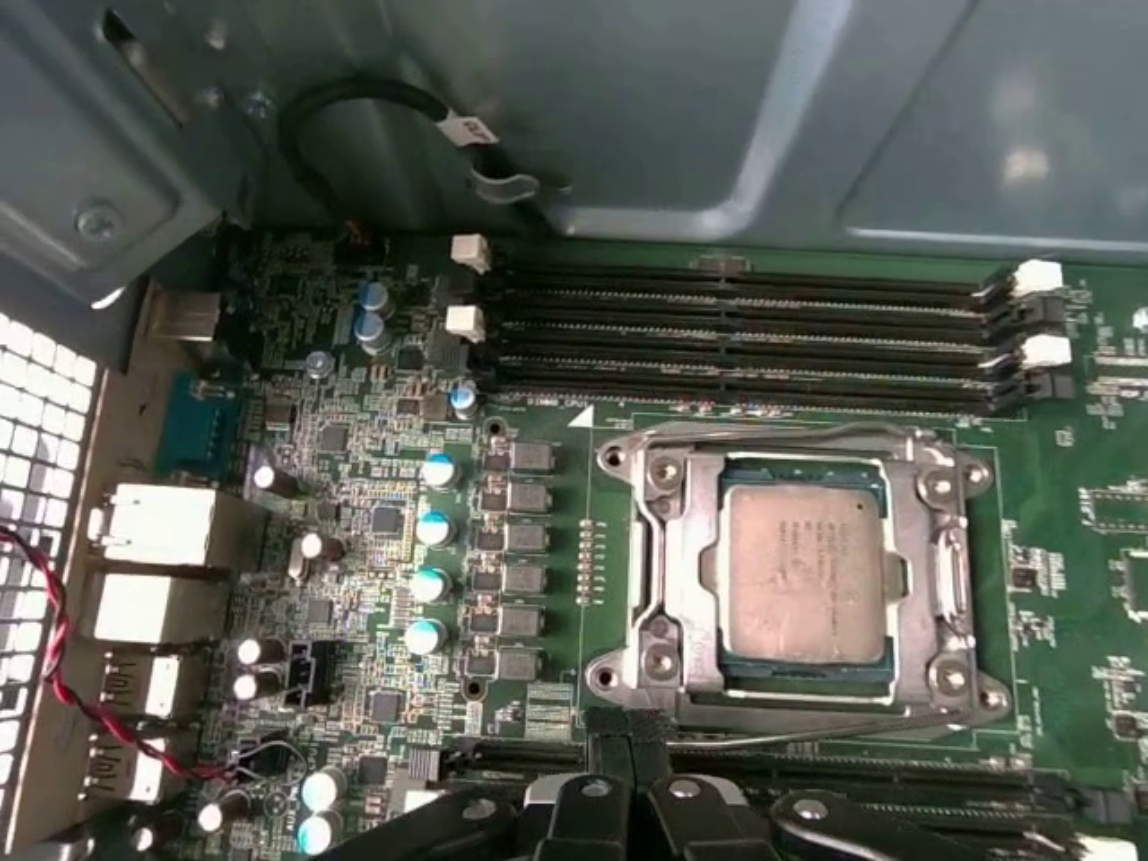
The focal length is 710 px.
If the camera swivels sideways, in which direction, right or left, does the cpu get centred before it is lost?
right
Taking max over x of the image's centre point and the cover @ (x=947, y=571), which would be picked, the object or the centre?
the object
Which vertical edge of the frame is the closest one to the cpu, right or left?
right
